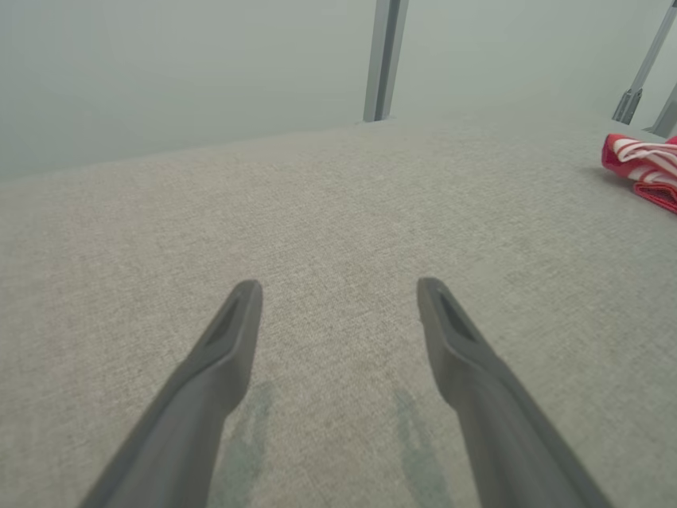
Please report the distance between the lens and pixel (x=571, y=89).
I'd estimate 105.4 cm.
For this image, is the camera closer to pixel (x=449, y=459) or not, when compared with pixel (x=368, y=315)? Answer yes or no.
Yes.
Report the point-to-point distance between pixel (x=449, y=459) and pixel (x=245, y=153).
My estimate is 24.5 cm.
